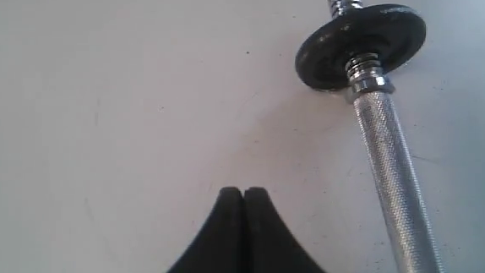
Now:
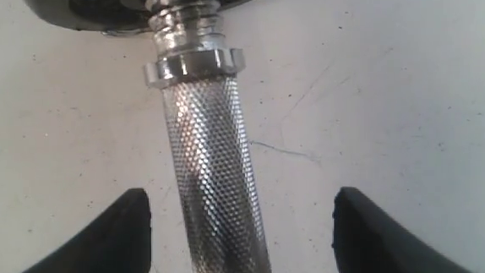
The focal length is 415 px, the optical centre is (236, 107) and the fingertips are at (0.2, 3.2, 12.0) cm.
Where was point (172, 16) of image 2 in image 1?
[358, 67]
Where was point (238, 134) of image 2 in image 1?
[395, 117]
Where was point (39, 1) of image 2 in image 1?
[303, 68]
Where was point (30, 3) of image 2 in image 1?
[298, 71]
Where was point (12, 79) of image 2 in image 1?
[266, 116]
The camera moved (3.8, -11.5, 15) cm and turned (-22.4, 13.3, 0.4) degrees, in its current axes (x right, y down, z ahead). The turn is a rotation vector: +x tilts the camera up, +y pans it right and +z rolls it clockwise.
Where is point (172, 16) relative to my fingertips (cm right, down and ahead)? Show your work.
Match in image 1: (358, 67)
Lens distortion: small
Without the rotation = (358, 67) rotated by (22.4, -13.3, -0.4) degrees = (265, -108)
Shift in y = -108 - 16 = -124 px
Pixels from centre = -108 - 107 = -215 px
Depth = (focal length * move down - pixels from centre * move ahead) / shift = (415 * (-11.5) - (-215) * 15) / (-124) = (-4772.5 - (-3225)) / (-124) = -1547.5 / (-124) = 12.5 cm
Right of the camera = (x - centre x) * depth / focal length = (172 - 236) * 12.5 / 415 = -1.9 cm
Down from the camera = (y - centre y) * depth / focal length = (16 - 107) * 12.5 / 415 = -2.7 cm
From the fingertips = (right, down, depth) - fingertips = (-1.9, -2.7, 12.5) - (0.2, 3.2, 12.0) = (-2.1, -5.9, 0.5) cm
Between the fingers? no
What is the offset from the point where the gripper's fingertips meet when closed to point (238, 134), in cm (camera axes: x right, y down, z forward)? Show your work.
Match in image 1: (395, 117)
Lens distortion: small
Without the rotation = (395, 117) rotated by (22.4, -13.3, -0.4) degrees = (297, -49)
Shift in y = -49 - 134 = -183 px
Pixels from centre = -49 - 107 = -156 px
Depth = (focal length * move down - pixels from centre * move ahead) / shift = (415 * (-11.5) - (-156) * 15) / (-183) = (-4772.5 - (-2340)) / (-183) = -2432.5 / (-183) = 13.3 cm
Right of the camera = (x - centre x) * depth / focal length = (238 - 236) * 13.3 / 415 = 0.1 cm
Down from the camera = (y - centre y) * depth / focal length = (134 - 107) * 13.3 / 415 = 0.9 cm
From the fingertips = (right, down, depth) - fingertips = (0.1, 0.9, 13.3) - (0.2, 3.2, 12.0) = (-0.1, -2.3, 1.3) cm
Between the fingers? no
